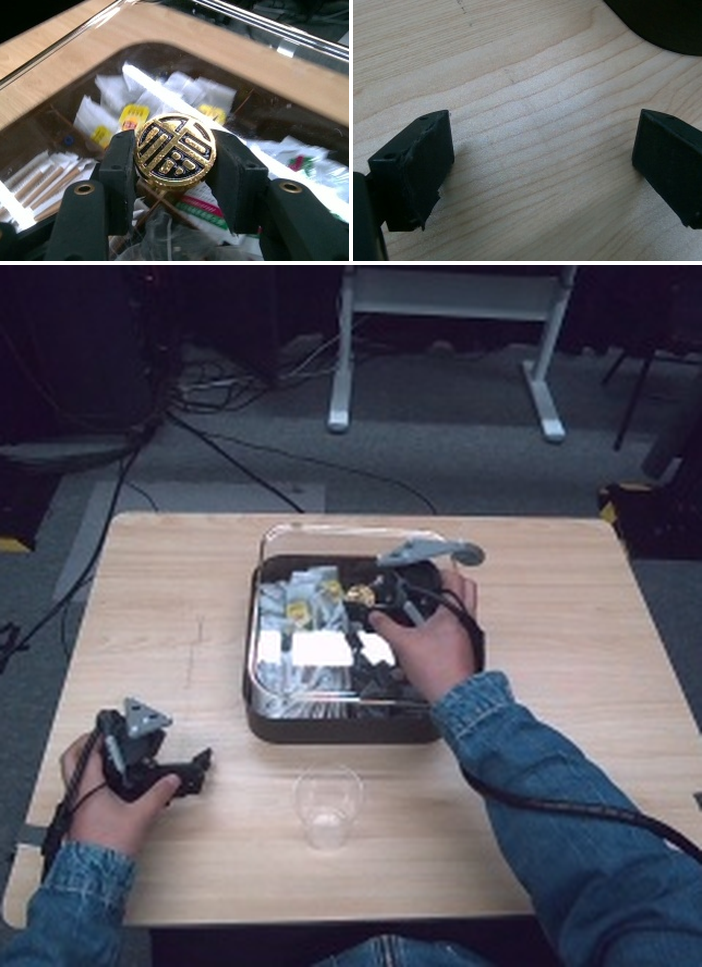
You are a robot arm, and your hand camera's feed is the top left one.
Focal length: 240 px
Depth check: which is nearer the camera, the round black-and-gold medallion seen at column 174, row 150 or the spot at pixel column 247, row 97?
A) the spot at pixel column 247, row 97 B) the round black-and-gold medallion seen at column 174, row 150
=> B) the round black-and-gold medallion seen at column 174, row 150
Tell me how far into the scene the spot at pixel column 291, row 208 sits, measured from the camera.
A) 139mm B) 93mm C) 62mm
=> C) 62mm
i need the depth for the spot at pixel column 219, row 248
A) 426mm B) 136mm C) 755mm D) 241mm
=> B) 136mm
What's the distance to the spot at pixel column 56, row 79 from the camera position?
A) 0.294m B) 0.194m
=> A) 0.294m
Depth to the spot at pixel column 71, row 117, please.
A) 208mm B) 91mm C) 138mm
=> A) 208mm
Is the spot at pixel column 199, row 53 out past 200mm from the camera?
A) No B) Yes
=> B) Yes
